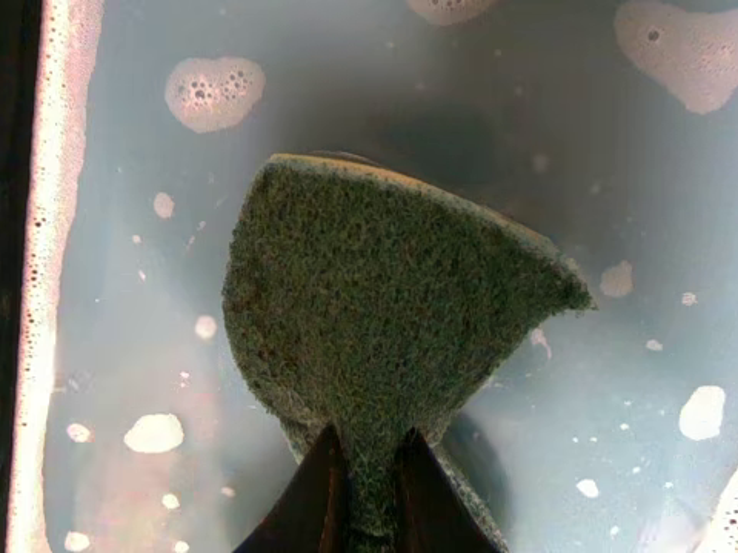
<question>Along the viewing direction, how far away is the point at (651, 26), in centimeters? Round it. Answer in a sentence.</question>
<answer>The picture puts the point at (651, 26) at a depth of 10 centimetres.</answer>
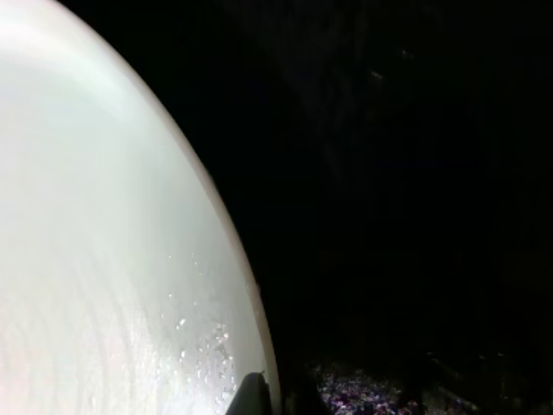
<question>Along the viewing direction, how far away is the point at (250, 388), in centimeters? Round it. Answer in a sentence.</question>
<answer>The picture puts the point at (250, 388) at a depth of 8 centimetres.</answer>
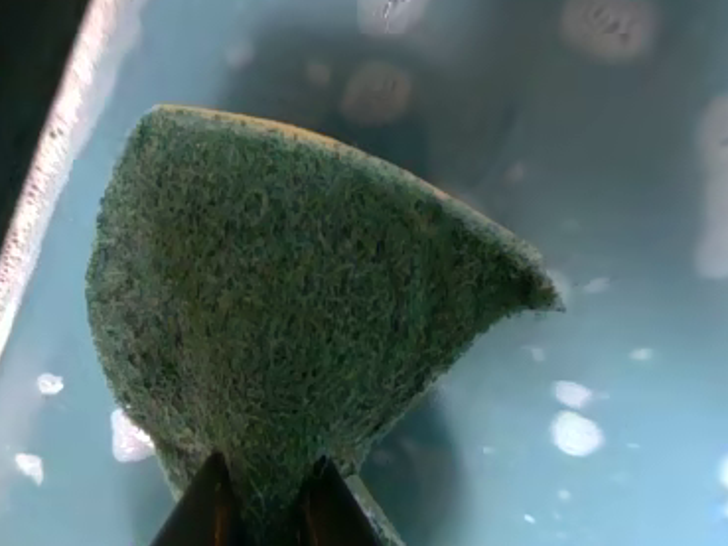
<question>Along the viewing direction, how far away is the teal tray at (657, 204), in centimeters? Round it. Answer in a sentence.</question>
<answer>The picture puts the teal tray at (657, 204) at a depth of 13 centimetres.</answer>
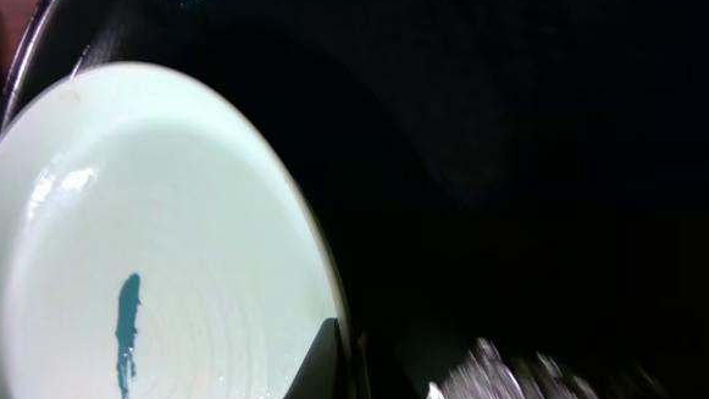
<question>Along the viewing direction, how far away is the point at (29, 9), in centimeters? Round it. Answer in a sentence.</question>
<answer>The picture puts the point at (29, 9) at a depth of 21 centimetres.</answer>
